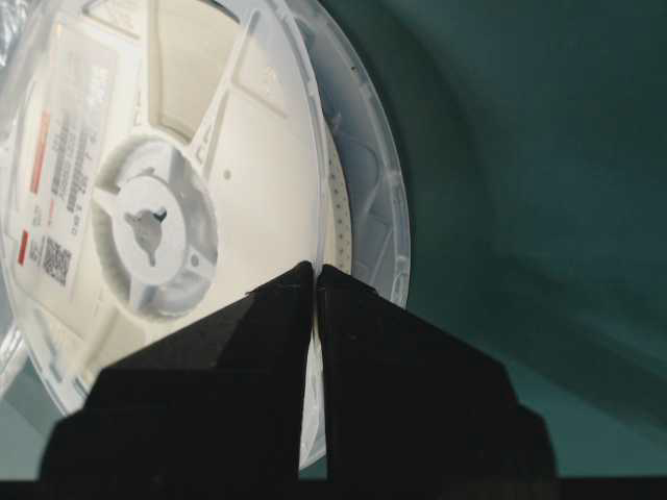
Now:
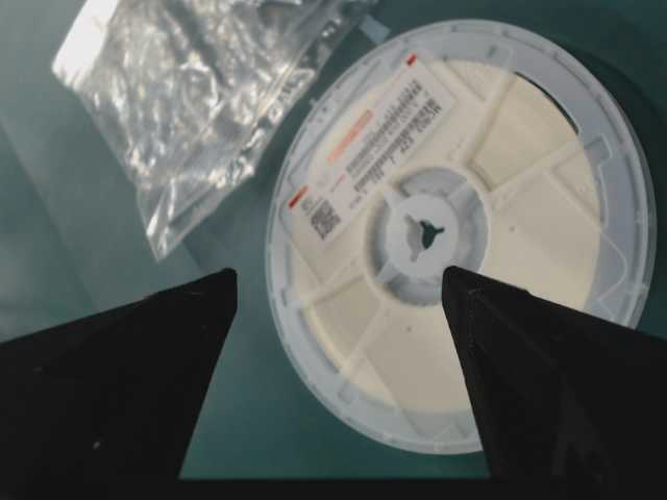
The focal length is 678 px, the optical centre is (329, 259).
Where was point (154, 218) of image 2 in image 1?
out of view
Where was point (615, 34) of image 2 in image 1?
out of view
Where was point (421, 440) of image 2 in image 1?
out of view
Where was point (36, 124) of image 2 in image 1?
out of view
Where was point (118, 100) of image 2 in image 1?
out of view
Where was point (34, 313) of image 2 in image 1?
out of view
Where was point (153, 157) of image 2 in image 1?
out of view
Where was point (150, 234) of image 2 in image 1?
out of view
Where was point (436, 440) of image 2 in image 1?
out of view
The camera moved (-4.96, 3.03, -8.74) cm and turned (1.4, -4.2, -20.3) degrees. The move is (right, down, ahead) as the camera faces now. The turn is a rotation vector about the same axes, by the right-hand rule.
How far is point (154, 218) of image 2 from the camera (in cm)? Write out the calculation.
Same point in image 1: out of view, so can't triangulate
Depth by eye ~ 39.6 cm
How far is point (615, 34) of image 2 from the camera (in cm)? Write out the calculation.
Same point in image 1: out of view, so can't triangulate
Depth by eye ~ 24.5 cm
